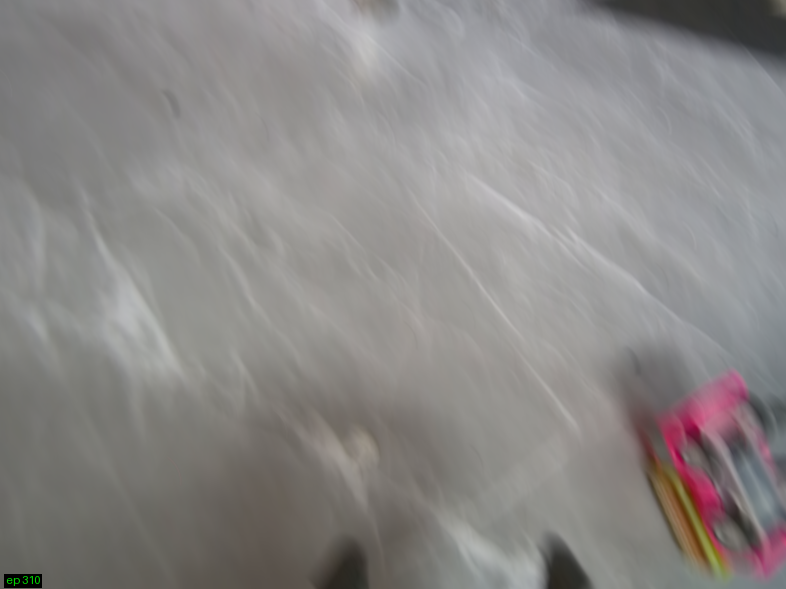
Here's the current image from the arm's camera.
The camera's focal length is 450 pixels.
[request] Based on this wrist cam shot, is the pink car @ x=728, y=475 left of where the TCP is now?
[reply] nope
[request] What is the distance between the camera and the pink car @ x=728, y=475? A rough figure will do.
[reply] Approximately 131 mm.
